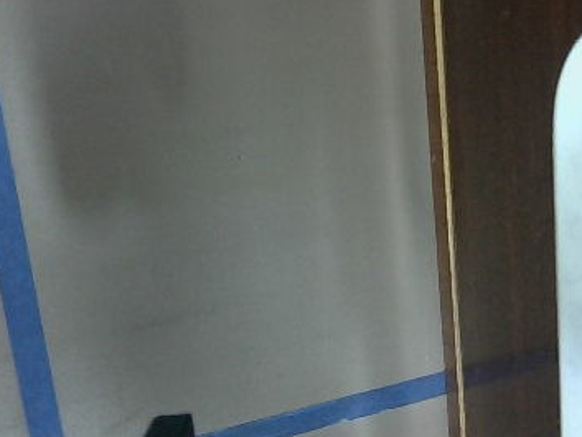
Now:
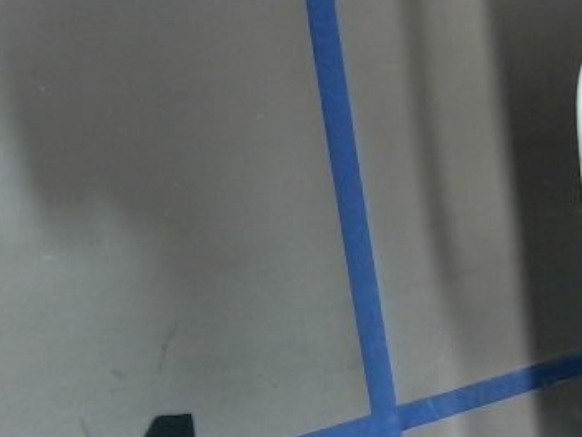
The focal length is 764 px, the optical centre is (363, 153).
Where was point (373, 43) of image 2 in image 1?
[35, 70]
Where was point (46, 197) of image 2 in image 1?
out of view
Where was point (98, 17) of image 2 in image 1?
out of view
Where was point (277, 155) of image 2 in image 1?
out of view
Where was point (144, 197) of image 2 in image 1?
out of view
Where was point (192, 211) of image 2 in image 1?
out of view
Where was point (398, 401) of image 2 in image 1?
out of view
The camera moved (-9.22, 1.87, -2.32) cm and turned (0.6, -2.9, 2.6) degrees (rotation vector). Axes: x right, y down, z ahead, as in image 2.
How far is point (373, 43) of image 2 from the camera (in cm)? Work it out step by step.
Match in image 1: (35, 70)
Lens distortion: small
With the camera's turn undone = (35, 70) rotated by (-0.6, 2.9, -2.6) degrees = (77, 93)
Disparity in x = 77 − 373 = -296 px
Pixels from centre = 77 − 363 = -286 px
Depth = (focal length × move right − pixels from centre × move ahead) ÷ disparity = (764 × (-9.22) − (-286) × (-2.32)) ÷ (-296) = (-7044.08 − 663.52) ÷ (-296) = -7707.6 ÷ (-296) = 26.0 cm
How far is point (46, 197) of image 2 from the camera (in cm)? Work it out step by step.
Match in image 1: out of view, so can't triangulate
Estimated depth ≈ 23.7 cm
